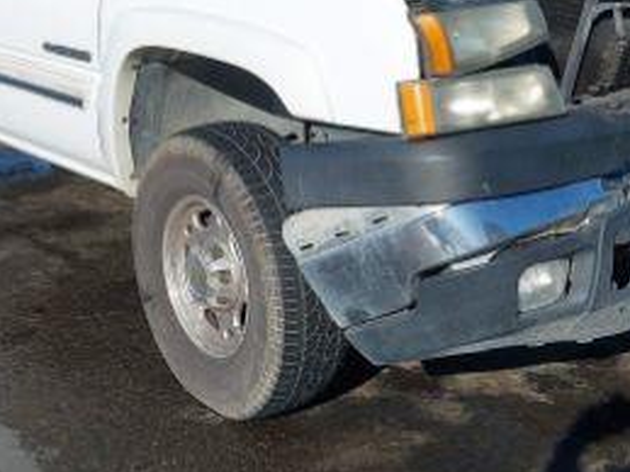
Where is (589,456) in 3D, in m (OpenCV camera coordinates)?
(0.76, 0.61, 3.60)

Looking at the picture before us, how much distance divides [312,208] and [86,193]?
3.40 m

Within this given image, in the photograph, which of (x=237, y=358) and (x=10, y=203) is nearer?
(x=237, y=358)

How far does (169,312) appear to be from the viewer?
3.97 meters

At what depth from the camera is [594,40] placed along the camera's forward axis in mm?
3719

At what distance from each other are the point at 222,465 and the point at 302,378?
0.33m

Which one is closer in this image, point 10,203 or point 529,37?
point 529,37

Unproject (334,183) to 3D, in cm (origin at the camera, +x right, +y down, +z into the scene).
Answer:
(5, -14, 321)

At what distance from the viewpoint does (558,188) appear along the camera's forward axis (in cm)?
323

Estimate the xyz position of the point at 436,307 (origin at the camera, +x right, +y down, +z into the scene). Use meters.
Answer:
(0.31, 0.18, 3.20)

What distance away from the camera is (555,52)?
364cm

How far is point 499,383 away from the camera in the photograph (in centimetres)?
410

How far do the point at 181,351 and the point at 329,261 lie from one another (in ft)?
2.79

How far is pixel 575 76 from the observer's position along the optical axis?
3582 mm

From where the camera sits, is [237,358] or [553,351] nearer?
[237,358]

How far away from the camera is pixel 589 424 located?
12.5 ft

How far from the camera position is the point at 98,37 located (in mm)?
4113

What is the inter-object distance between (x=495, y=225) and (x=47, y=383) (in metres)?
1.74

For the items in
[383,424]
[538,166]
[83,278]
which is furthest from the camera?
[83,278]

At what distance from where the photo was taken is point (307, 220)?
332 cm

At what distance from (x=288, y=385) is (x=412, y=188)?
0.79 meters

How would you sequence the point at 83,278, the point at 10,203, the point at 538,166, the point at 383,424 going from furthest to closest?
the point at 10,203, the point at 83,278, the point at 383,424, the point at 538,166

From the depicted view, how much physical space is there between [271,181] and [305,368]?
540 mm
